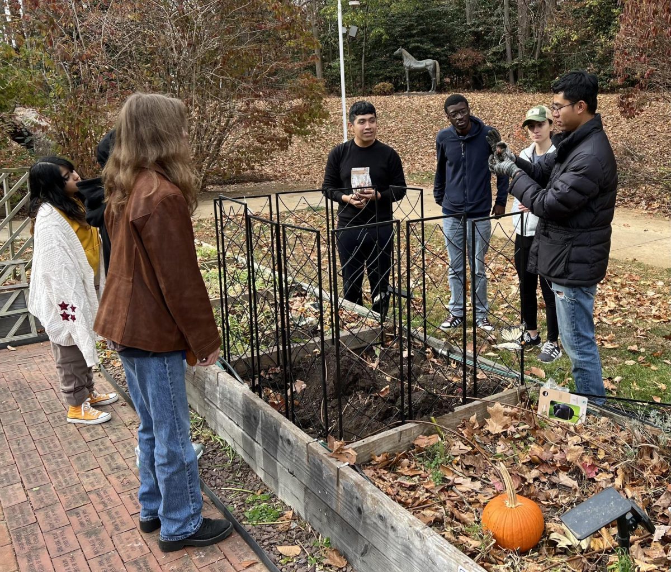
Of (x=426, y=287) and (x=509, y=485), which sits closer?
(x=509, y=485)

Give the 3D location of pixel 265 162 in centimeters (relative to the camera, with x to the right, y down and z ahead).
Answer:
(-203, -358, 1817)

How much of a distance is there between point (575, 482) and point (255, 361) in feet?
7.58

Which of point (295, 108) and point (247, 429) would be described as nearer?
point (247, 429)

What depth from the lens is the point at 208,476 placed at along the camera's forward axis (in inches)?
143

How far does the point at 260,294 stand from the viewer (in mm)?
5176

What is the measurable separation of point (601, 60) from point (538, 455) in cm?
2400

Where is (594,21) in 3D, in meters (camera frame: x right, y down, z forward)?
(9.15, -9.35, 22.22)

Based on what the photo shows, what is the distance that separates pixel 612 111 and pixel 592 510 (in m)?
18.6

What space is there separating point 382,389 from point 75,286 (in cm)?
213

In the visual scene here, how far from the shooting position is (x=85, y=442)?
408 cm

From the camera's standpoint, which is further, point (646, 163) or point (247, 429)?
point (646, 163)

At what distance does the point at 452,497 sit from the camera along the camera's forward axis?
2.89m

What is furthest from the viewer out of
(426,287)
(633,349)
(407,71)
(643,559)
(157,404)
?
(407,71)

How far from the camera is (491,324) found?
18.4 feet

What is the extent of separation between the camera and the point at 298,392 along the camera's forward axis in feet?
13.3

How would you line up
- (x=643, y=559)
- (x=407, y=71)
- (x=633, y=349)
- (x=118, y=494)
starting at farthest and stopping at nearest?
(x=407, y=71), (x=633, y=349), (x=118, y=494), (x=643, y=559)

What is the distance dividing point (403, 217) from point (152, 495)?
25.9 ft

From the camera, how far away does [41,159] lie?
427 centimetres

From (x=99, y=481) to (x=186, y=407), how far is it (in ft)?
3.69

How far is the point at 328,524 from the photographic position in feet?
9.56

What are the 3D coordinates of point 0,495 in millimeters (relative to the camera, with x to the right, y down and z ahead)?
(-1870, 1168, 3512)

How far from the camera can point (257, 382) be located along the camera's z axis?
434 cm
